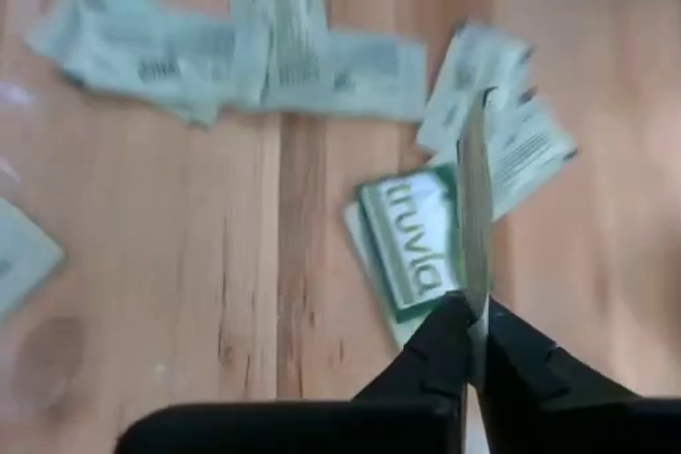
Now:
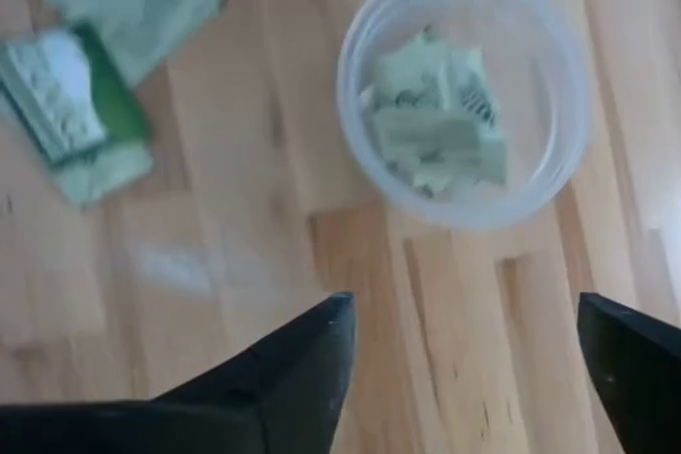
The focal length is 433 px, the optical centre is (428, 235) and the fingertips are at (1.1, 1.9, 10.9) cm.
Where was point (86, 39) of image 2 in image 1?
[449, 185]
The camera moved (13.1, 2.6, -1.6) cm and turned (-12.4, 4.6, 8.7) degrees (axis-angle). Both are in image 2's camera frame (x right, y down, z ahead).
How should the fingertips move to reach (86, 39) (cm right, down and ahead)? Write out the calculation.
Same point in image 1: (449, 185)
Lens distortion: small
Without the rotation = (449, 185) rotated by (12.4, -4.6, -8.7) degrees = (399, 86)
Disparity in x = 399 - 86 = 313 px
Pixels from centre = 399 - 428 = -29 px
Depth = (focal length * move right - pixels from centre * move ahead) / disparity = (433 * 13.1 - (-29) * (-1.6)) / 313 = (5672.3 - 46.4) / 313 = 5625.9 / 313 = 18.0 cm
Right of the camera ≈ -14.4 cm
Down from the camera ≈ -8.3 cm
Offset = (right, down, depth) - fingertips = (-14.4, -8.3, 18.0) - (1.1, 1.9, 10.9) = (-15.5, -10.2, 7.1) cm
If I closed now, would that point be between the fingertips? no
